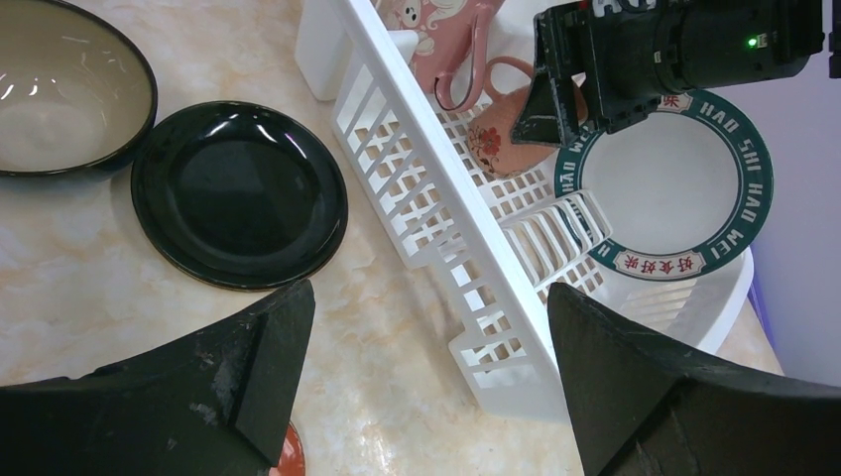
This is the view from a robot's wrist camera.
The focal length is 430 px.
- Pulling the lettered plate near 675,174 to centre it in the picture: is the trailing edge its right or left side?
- Right
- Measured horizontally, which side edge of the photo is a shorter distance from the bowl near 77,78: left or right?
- Left
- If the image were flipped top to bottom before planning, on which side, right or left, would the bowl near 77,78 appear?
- Left
